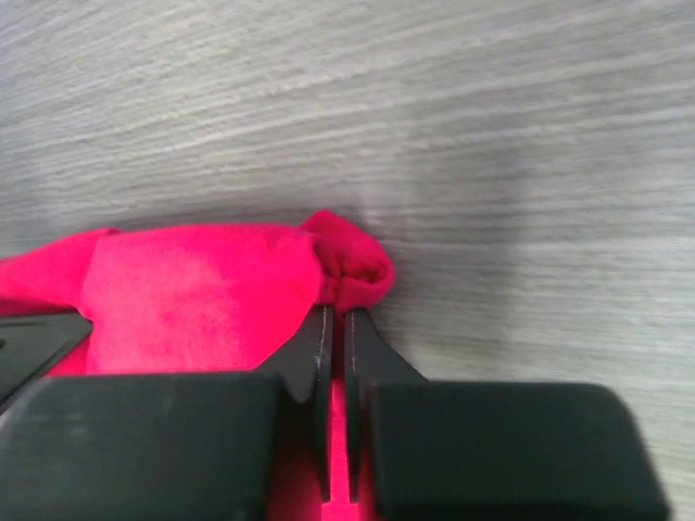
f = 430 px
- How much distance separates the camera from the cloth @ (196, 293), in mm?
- 163 mm.
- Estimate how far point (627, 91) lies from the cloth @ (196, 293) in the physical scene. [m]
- 0.151 m.
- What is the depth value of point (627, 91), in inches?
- 4.2 in.
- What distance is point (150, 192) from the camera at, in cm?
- 18.6 cm.
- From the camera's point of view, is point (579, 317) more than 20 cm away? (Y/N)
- N.
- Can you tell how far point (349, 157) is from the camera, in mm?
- 142 mm.
